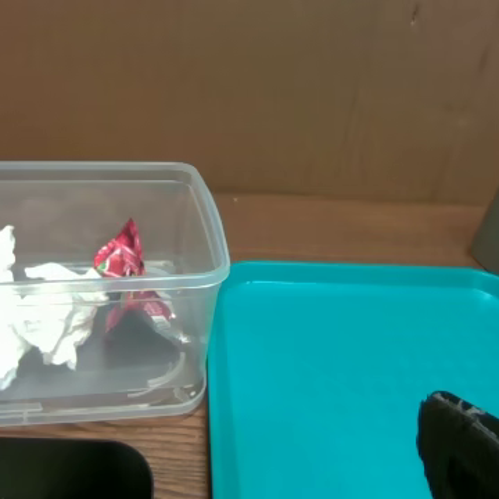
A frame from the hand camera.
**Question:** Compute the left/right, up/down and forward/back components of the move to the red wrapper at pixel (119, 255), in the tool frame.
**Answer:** Move the gripper 0.077 meters left, 0.106 meters down and 0.282 meters forward.

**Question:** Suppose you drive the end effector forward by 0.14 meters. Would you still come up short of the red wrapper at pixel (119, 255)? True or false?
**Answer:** True

